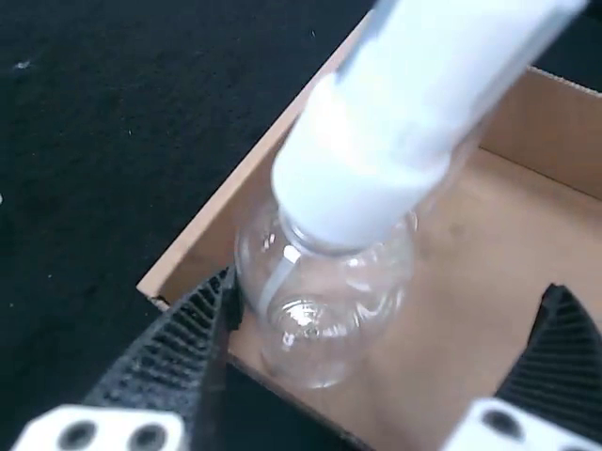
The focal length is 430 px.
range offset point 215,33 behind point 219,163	42 millimetres
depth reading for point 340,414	159 millimetres
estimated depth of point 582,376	82 millimetres
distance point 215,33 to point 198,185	105 millimetres
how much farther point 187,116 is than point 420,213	31 millimetres
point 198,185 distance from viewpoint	207 millimetres
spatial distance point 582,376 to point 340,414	95 millimetres
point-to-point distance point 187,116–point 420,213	129 millimetres
